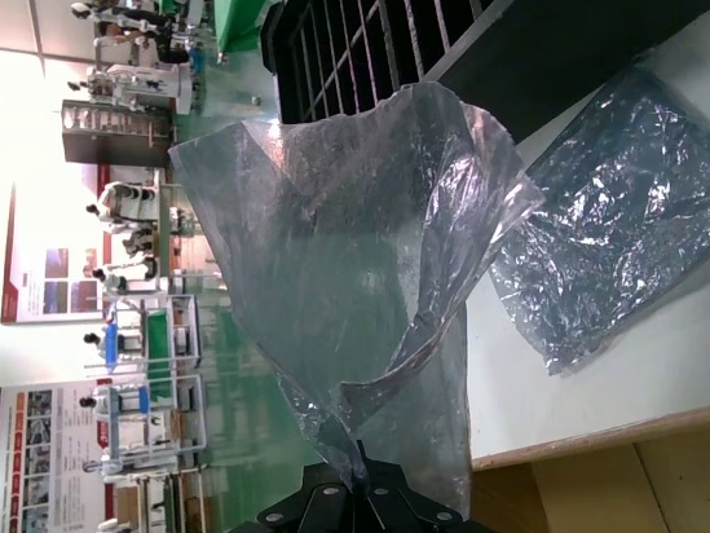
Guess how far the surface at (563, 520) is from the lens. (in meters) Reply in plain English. The surface at (563, 520) appears at a camera distance of 0.464m.
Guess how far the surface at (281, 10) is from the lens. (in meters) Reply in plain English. The surface at (281, 10) appears at a camera distance of 0.705m.
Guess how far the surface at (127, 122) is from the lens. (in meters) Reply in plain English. The surface at (127, 122) appears at a camera distance of 6.585m.
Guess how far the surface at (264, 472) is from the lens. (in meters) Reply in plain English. The surface at (264, 472) appears at a camera distance of 3.860m.
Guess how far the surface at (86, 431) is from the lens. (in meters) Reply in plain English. The surface at (86, 431) appears at a camera distance of 5.865m.
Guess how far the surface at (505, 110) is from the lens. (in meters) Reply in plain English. The surface at (505, 110) appears at a camera distance of 0.446m.
